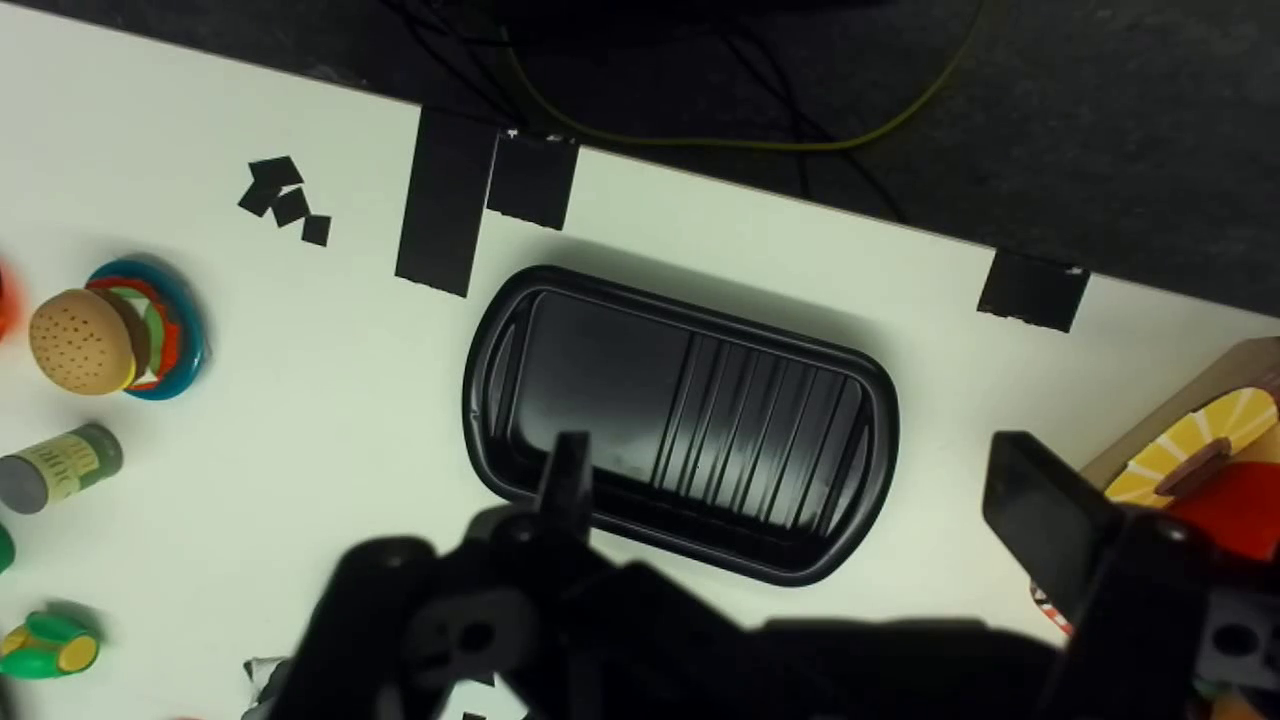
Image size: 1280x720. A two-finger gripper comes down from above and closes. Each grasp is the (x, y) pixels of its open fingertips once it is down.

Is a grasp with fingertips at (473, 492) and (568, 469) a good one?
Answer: Yes

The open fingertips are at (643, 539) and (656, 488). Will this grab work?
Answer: Yes

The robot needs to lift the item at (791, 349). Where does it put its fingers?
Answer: [[677, 566], [686, 479]]

